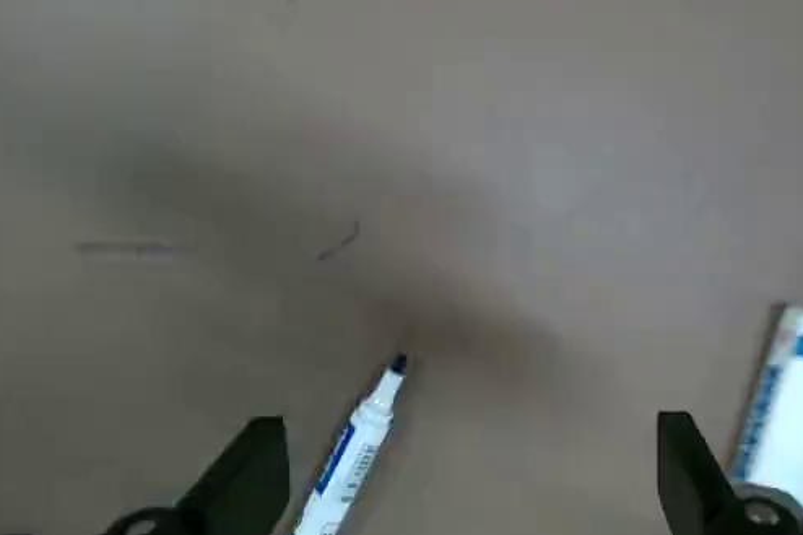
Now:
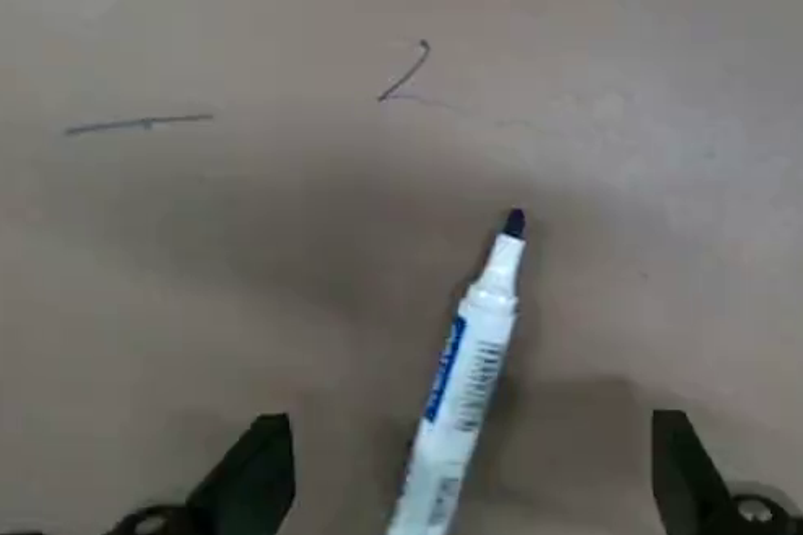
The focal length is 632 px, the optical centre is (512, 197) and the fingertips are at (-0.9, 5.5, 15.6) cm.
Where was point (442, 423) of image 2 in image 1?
[327, 496]
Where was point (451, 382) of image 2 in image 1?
[337, 469]
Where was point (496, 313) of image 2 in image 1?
[376, 425]
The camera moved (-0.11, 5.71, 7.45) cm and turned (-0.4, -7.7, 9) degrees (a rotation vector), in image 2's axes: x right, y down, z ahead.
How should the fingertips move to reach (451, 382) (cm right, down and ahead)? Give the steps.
In image 1: (337, 469)
Lens distortion: small
With the camera's turn undone = (337, 469) rotated by (0.4, 7.7, -9) degrees = (468, 474)
Shift in y = 474 - 382 = 92 px
Pixels from centre = 474 - 197 = 277 px
Depth = (focal length · move down - pixels from centre · move ahead) / shift = (632 · 5.71 - 277 · 7.45) / 92 = (3608.72 - 2063.65) / 92 = 1545.07 / 92 = 16.8 cm
Right of the camera = (x - centre x) · depth / focal length = (451 - 512) · 16.8 / 632 = -1.6 cm
Down from the camera = (y - centre y) · depth / focal length = (382 - 197) · 16.8 / 632 = 4.9 cm
Offset = (right, down, depth) - fingertips = (-1.6, 4.9, 16.8) - (-0.9, 5.5, 15.6) = (-0.7, -0.6, 1.2) cm
Between the fingers? maybe
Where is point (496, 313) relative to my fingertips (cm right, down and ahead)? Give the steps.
In image 1: (376, 425)
Lens distortion: small
With the camera's turn undone = (376, 425) rotated by (0.4, 7.7, -9) degrees = (499, 428)
Shift in y = 428 - 313 = 115 px
Pixels from centre = 428 - 197 = 231 px
Depth = (focal length · move down - pixels from centre · move ahead) / shift = (632 · 5.71 - 231 · 7.45) / 115 = (3608.72 - 1720.95) / 115 = 1887.77 / 115 = 16.4 cm
Right of the camera = (x - centre x) · depth / focal length = (496 - 512) · 16.4 / 632 = -0.4 cm
Down from the camera = (y - centre y) · depth / focal length = (313 - 197) · 16.4 / 632 = 3.0 cm
Offset = (right, down, depth) - fingertips = (-0.4, 3.0, 16.4) - (-0.9, 5.5, 15.6) = (0.5, -2.5, 0.8) cm
Between the fingers? no
